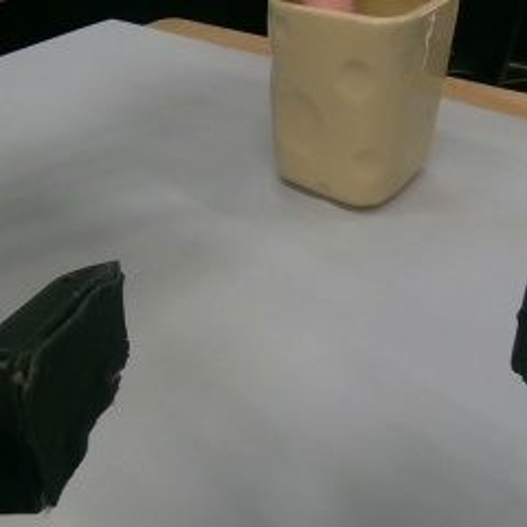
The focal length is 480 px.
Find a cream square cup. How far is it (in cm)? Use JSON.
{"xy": [361, 60], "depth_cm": 22.9}
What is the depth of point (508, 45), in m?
1.467
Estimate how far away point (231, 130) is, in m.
0.375
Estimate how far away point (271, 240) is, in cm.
27.7
